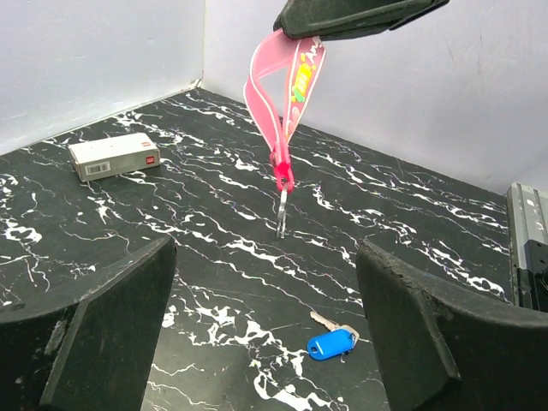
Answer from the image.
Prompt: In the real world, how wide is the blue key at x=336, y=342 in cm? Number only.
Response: 2.1

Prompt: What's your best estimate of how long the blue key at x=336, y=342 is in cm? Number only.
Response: 4.8

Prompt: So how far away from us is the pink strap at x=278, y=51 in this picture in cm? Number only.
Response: 18.0

